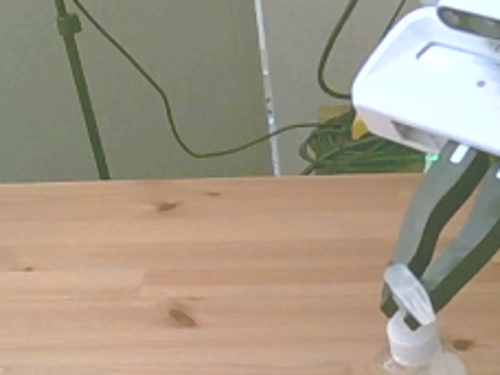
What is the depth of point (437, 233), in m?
0.448
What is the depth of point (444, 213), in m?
0.457
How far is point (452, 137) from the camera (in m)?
0.474
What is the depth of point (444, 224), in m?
0.449
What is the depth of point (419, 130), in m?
0.511
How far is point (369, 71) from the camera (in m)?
0.510
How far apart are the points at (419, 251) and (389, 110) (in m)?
0.092
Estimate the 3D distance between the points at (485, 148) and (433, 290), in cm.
8.2
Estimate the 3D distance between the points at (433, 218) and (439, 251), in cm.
2.1
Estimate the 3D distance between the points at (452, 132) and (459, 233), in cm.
6.2
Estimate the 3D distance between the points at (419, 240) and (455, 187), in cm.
3.5
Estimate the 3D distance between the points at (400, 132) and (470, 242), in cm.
9.7
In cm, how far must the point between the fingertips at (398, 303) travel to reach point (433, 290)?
2.0
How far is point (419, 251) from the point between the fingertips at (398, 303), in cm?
3.0
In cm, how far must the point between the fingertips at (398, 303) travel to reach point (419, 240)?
3.5
